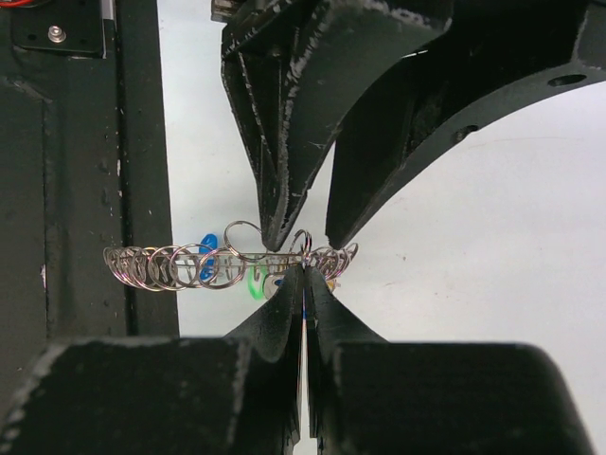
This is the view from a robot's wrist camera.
Question: Would you say the spot at pixel (283, 207) is behind the spot at pixel (532, 323), depth-wise, from the camera's view? True or false?
Answer: false

Question: Guess how far the spot at pixel (477, 250) is from the lens. Use centimetres.
Answer: roughly 45.7 cm

Question: Is the spot at pixel (82, 254) nearer the camera than the spot at pixel (529, 161) is? True or false?
Answer: true

Question: what is distance of the spot at pixel (499, 198) to the camera
Use centimetres.
Answer: roughly 48.3 cm

